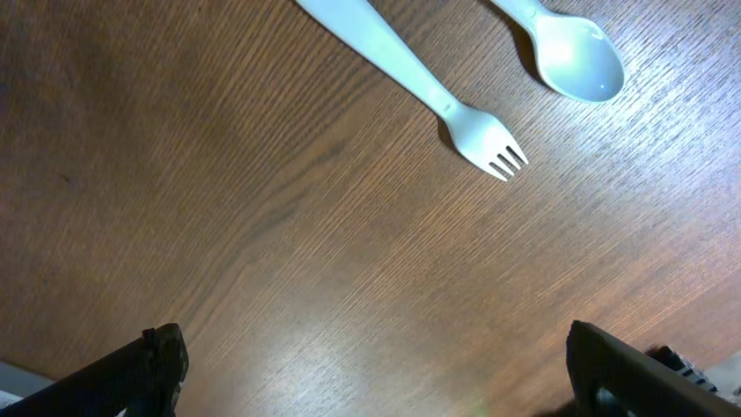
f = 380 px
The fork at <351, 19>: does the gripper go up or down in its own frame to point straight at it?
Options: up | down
up
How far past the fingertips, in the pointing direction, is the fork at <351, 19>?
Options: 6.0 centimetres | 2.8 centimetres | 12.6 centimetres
12.6 centimetres
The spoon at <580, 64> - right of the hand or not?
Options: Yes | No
Yes
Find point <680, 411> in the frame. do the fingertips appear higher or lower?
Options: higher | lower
higher
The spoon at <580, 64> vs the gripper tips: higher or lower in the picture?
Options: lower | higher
higher
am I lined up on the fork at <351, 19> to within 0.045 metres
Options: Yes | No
No
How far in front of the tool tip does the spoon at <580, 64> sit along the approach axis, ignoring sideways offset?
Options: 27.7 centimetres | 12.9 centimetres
12.9 centimetres
